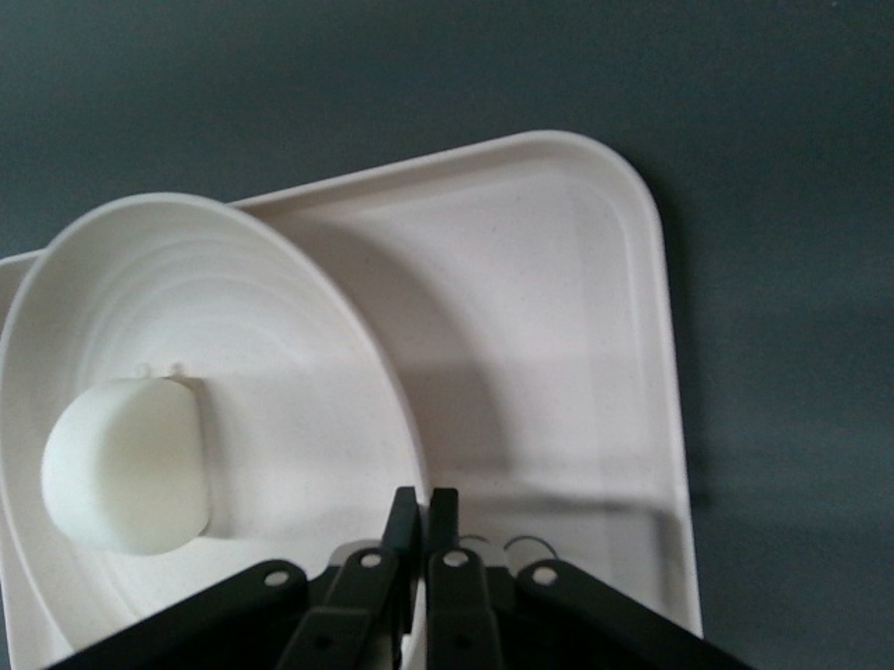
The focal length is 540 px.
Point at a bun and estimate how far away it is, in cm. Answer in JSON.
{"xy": [126, 468], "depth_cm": 17.6}
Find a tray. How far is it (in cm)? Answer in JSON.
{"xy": [559, 307], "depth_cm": 16.1}
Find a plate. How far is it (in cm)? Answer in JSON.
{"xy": [278, 349], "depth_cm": 19.7}
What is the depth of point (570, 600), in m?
0.103
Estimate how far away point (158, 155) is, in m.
0.217
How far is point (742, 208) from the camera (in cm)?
14.5
